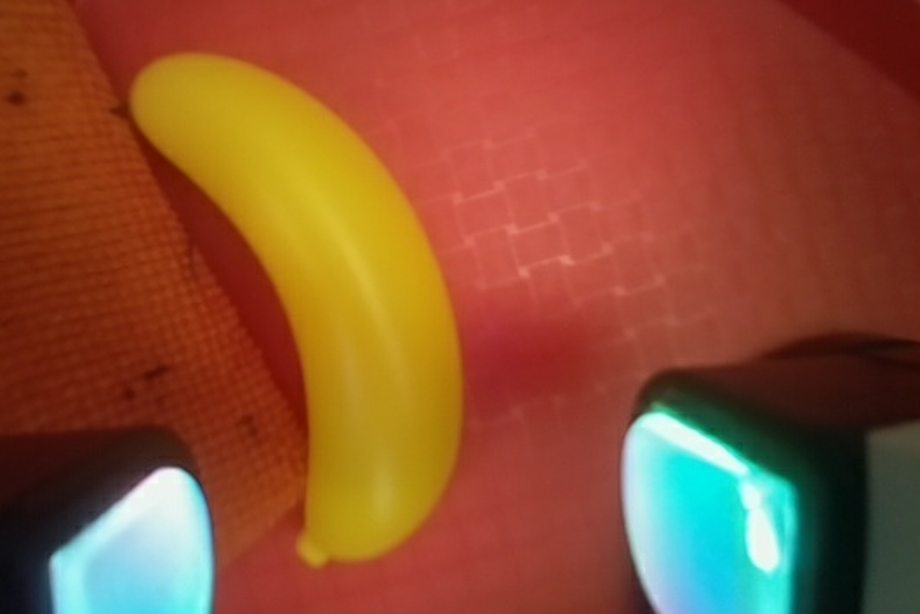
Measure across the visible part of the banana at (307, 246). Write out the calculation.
True span ~ 8.0 cm
Edge pixels: (236, 59), (415, 531)
Span in the image = sqrt((415 - 236)**2 + (531 - 59)**2) = 505 px
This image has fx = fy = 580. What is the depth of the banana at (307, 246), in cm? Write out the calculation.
Distance = focal length * true span / span in the image = 580 * 8.0 / 505 = 9.2 cm
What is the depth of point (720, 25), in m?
0.107
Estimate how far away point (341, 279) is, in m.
0.083
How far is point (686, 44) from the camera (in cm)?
10.7
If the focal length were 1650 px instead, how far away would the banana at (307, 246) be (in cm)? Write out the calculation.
Distance = focal length * true span / span in the image = 1650 * 8.0 / 505 = 26.1 cm
